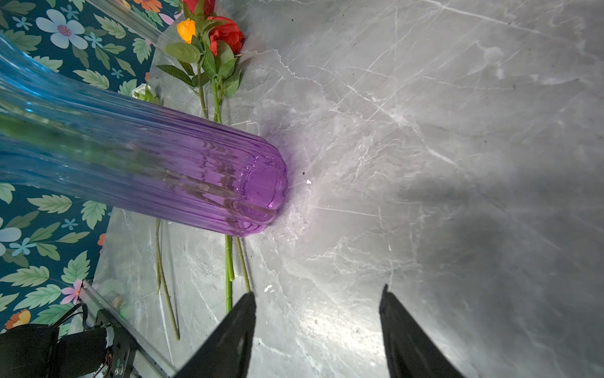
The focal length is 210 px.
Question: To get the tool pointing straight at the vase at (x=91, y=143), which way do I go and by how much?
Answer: Left by 0.150 meters / up by 0.045 meters

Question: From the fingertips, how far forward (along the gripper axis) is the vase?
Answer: Approx. 0.079 meters

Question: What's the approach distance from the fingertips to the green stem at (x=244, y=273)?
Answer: Approx. 0.113 meters

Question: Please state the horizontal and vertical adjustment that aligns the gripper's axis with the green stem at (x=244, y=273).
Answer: Left by 0.079 meters / down by 0.110 meters

